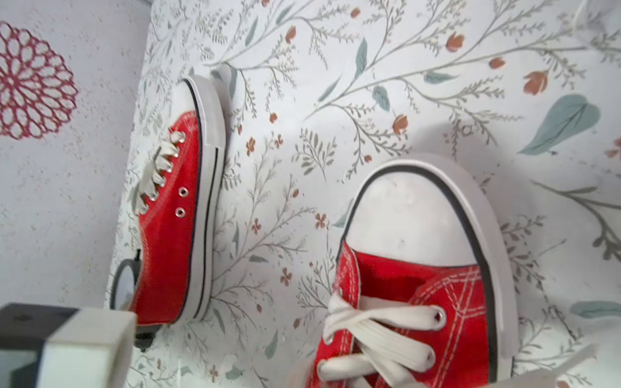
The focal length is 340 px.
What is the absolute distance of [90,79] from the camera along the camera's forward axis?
2.193ft

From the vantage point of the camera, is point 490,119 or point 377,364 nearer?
point 377,364

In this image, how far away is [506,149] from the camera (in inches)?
6.54

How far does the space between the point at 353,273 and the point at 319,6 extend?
0.236 m

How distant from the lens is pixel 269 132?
0.326 m

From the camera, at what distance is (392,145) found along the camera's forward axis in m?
0.219

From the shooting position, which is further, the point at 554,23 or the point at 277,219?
the point at 277,219

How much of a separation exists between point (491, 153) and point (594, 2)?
75 mm

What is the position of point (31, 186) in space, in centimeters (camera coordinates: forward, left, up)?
(60.4, 46.1, 0.8)

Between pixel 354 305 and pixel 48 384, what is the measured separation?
0.371ft

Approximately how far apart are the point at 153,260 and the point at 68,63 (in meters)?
0.508

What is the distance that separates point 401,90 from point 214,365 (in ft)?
0.941

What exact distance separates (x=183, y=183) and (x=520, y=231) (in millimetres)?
299

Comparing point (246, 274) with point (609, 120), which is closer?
point (609, 120)

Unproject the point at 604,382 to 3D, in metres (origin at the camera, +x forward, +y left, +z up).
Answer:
(0.120, -0.118, -0.071)

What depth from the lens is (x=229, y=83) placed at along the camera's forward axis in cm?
40.3

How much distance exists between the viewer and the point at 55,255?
61.7 cm

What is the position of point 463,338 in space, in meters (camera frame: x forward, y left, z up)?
(0.127, -0.062, -0.055)

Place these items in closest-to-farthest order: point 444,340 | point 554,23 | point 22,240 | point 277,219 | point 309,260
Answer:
1. point 444,340
2. point 554,23
3. point 309,260
4. point 277,219
5. point 22,240

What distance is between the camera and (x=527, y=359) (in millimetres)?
140

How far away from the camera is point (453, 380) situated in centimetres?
12.6

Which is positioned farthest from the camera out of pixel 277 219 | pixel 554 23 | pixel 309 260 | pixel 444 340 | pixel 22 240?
pixel 22 240

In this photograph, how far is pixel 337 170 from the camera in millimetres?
252
